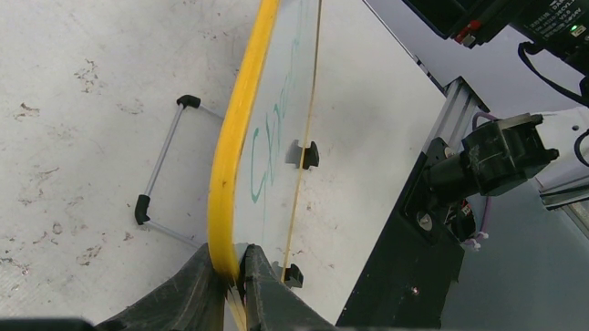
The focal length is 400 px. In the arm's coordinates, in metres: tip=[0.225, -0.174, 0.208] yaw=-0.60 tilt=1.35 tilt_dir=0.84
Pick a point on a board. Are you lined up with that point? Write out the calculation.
Board: at (243, 170)
Going straight down, the gripper lands at: (113, 321)
Error right in the picture ≈ -0.017 m, after correcting for the viewing angle (in raw pixels, the point is right of the landing spot)
Error up in the picture ≈ 0.012 m
Picture right, in the arm's axes = (cos(yaw), sin(yaw)) = (cos(-0.60), sin(-0.60)) = (0.825, -0.565)
Picture up, in the arm's axes = (-sin(yaw), cos(yaw)) = (0.565, 0.825)
Move = error right × picture right + error up × picture up = -0.017 × (0.825, -0.565) + 0.012 × (0.565, 0.825) = (-0.007, 0.020) m
New position = tip + move = (0.225, -0.174) + (-0.007, 0.020) = (0.218, -0.154) m
Distance to move = √((-0.007)² + 0.020²) = 0.021 m
Lined up (within 0.02 m)? 0.021 ≥ 0.02, so no
